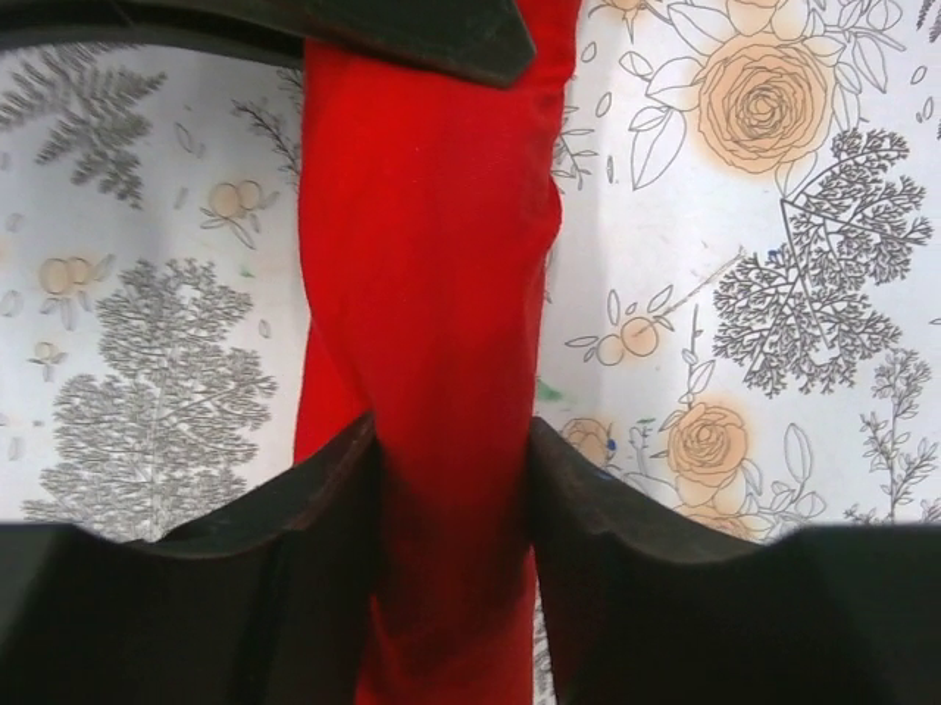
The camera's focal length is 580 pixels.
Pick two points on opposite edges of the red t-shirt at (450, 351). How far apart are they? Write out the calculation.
Physical size: about 6.0 cm
Opposite edges: (308, 345), (536, 355)
Size in pixels = sqrt((536 - 308)^2 + (355 - 345)^2) = 228 px
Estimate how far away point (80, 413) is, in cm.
18.7
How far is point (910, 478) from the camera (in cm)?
18.8
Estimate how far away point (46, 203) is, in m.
0.177
